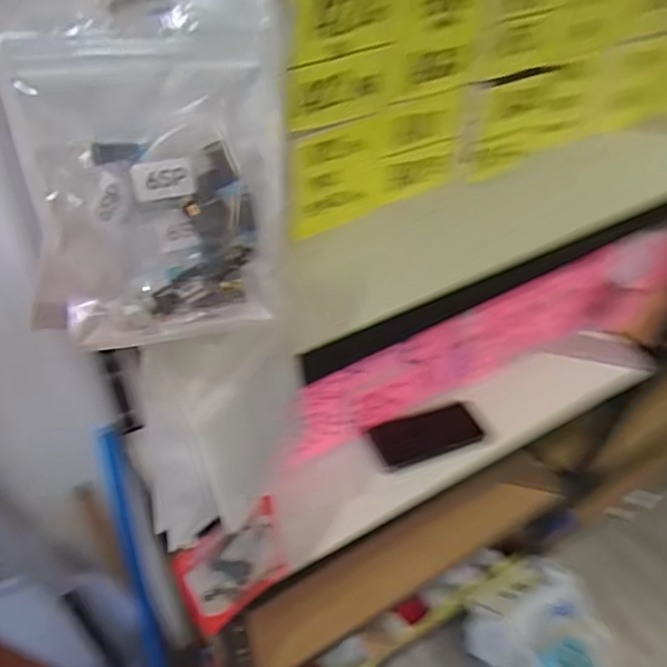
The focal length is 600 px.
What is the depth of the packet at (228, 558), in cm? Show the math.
Endpoints: (181, 597), (277, 535)
Physical span ≈ 11.0 cm
Span in pixels = √((277 − 181)² + (597 − 535)²) = 114 px
Depth = focal length × physical span ÷ span in pixels = 600 × 11.0 ÷ 114 = 57.9 cm
